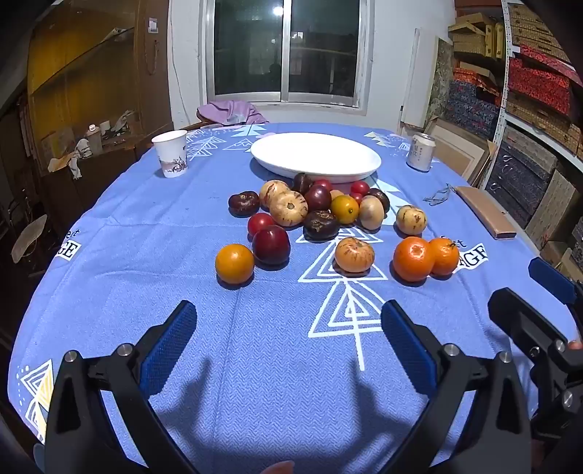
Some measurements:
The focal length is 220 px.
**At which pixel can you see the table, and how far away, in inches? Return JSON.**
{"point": [109, 292], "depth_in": 7}

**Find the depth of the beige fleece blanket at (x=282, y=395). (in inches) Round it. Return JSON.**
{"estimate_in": null}

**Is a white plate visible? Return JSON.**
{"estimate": true}

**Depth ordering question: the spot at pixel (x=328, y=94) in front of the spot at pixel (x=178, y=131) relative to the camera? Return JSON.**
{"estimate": false}

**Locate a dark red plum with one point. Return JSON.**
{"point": [270, 244]}

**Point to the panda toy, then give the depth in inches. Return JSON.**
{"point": null, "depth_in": null}

